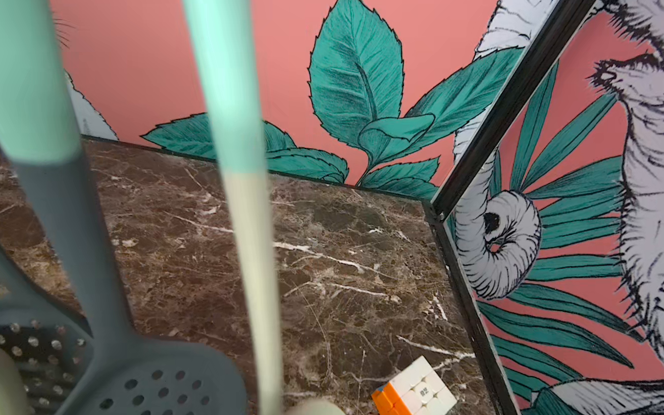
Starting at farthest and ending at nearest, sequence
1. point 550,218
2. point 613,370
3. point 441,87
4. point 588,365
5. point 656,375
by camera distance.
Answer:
1. point 441,87
2. point 550,218
3. point 588,365
4. point 613,370
5. point 656,375

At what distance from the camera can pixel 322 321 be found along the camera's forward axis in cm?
41.4

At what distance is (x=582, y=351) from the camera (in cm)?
38.5

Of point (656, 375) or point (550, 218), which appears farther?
point (550, 218)

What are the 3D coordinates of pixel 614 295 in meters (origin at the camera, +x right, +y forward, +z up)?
(0.326, 0.366, -0.094)

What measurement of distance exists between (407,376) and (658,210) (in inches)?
12.28

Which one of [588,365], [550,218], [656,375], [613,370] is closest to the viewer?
[656,375]

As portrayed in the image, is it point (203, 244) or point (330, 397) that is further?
point (203, 244)

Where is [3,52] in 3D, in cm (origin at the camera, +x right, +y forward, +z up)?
(-6.2, 7.1, 2.7)

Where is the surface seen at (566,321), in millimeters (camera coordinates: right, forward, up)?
(307, 415, -139)

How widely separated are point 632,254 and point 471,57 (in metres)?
0.34

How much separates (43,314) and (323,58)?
458mm

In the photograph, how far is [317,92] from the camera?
55.7 cm

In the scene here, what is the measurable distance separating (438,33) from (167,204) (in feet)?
1.46

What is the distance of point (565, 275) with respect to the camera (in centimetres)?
42.9

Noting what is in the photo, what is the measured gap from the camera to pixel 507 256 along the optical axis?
533 millimetres

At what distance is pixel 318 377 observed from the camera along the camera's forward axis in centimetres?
36.3

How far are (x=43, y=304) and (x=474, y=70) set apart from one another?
585 millimetres

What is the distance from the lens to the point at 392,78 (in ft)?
1.81

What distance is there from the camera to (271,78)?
0.54 metres

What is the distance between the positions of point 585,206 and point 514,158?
0.515 ft

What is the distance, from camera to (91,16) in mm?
467

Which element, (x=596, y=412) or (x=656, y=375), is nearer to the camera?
(x=656, y=375)
